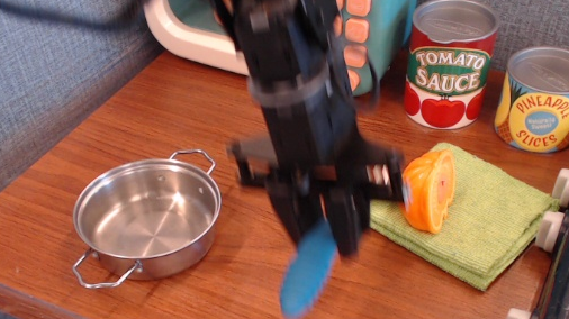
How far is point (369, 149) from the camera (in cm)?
34.6
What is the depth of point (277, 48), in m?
0.301
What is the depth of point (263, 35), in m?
0.298
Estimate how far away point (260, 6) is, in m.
0.309
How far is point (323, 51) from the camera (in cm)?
30.8
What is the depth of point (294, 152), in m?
0.344
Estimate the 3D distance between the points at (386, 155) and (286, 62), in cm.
7.1
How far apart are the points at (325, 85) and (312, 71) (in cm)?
0.9
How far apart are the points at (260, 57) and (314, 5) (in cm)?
3.5
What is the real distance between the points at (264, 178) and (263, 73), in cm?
7.8
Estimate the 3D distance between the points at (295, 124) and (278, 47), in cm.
4.1
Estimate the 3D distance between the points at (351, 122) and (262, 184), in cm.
6.1
